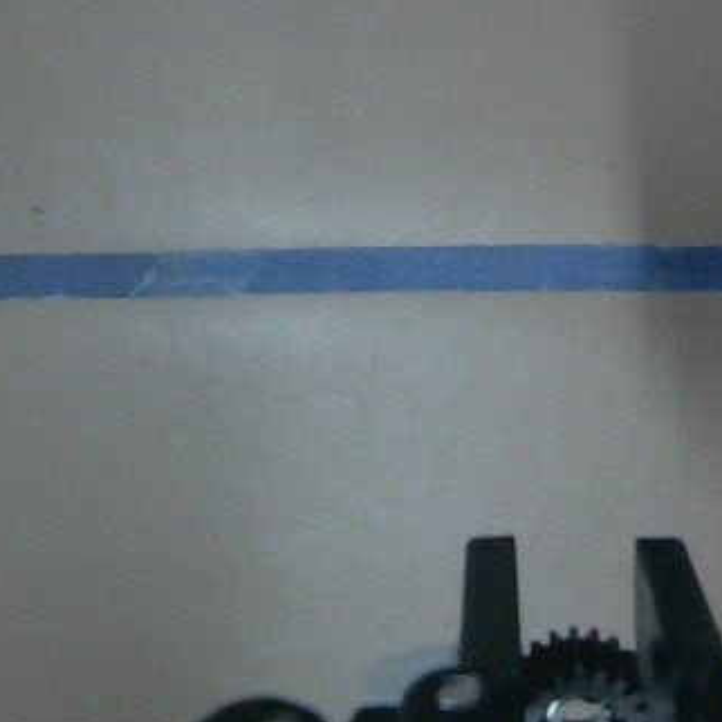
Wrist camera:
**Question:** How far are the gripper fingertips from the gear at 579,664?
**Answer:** 0.9 cm

